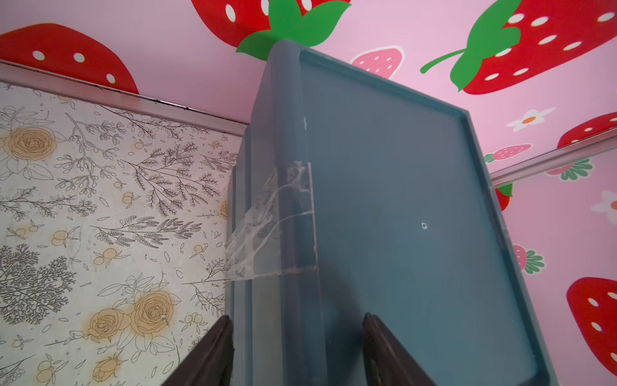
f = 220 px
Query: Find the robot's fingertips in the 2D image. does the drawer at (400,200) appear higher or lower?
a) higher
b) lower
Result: a
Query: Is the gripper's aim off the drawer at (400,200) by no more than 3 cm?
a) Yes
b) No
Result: b
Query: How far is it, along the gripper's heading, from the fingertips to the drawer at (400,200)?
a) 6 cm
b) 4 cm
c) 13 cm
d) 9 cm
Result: a
